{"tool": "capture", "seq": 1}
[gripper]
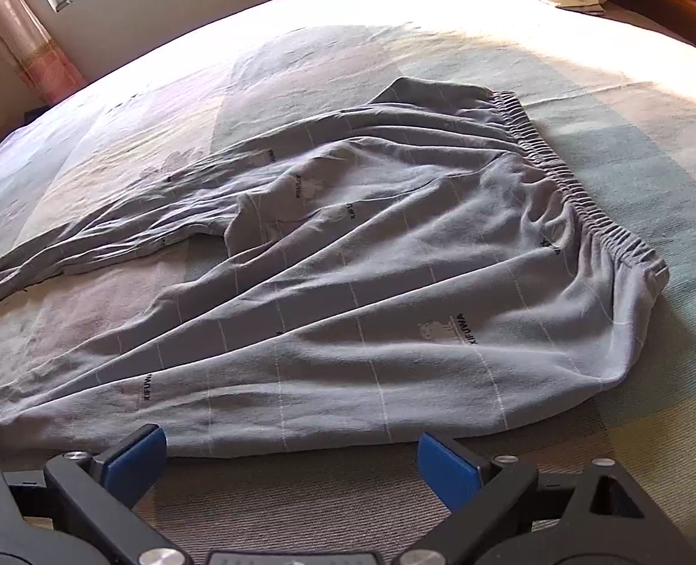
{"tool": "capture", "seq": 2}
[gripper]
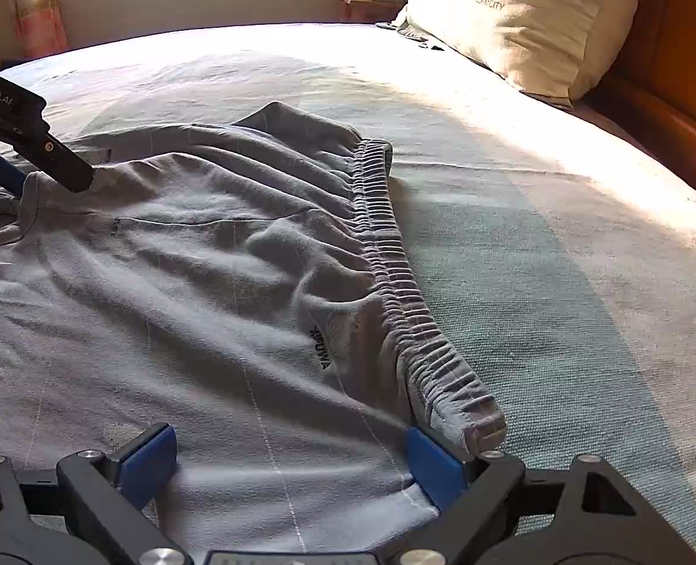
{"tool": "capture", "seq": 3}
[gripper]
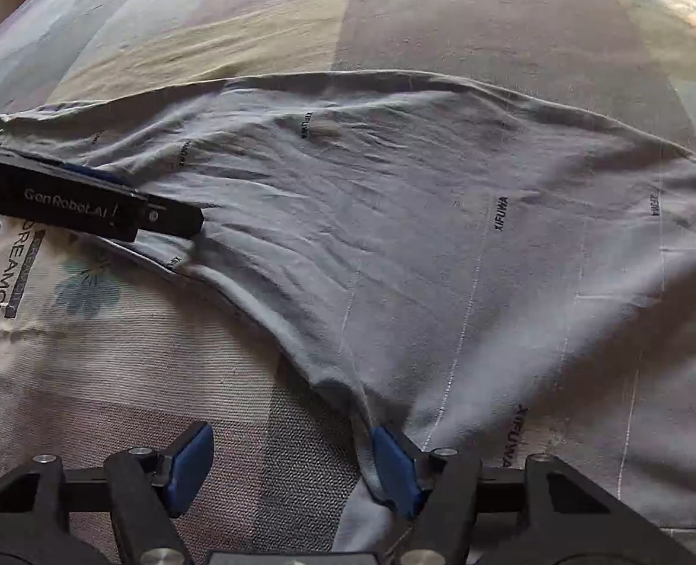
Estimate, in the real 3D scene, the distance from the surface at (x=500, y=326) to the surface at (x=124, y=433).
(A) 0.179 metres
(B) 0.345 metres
(A) 0.179 metres
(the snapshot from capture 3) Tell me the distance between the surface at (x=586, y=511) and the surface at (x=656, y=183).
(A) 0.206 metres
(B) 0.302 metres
(A) 0.206 metres
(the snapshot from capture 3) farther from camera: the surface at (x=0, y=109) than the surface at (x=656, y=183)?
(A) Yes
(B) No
(A) Yes
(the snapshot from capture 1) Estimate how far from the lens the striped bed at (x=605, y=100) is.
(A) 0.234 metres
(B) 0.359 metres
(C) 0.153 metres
(B) 0.359 metres
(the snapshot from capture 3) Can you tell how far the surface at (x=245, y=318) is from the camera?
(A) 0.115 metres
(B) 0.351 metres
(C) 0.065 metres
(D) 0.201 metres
(D) 0.201 metres
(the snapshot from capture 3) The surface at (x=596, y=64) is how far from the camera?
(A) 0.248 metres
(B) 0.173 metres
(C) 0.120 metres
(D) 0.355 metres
(A) 0.248 metres
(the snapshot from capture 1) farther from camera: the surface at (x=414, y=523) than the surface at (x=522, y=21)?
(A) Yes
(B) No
(B) No
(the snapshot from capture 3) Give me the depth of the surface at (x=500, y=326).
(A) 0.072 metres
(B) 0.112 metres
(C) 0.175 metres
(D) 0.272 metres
(C) 0.175 metres
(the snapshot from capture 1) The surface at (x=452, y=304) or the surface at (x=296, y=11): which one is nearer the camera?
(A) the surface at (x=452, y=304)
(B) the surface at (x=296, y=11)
(A) the surface at (x=452, y=304)
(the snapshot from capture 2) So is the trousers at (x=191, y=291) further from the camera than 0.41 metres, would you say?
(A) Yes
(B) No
(B) No
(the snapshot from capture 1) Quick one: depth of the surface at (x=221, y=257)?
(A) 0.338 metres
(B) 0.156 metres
(A) 0.338 metres
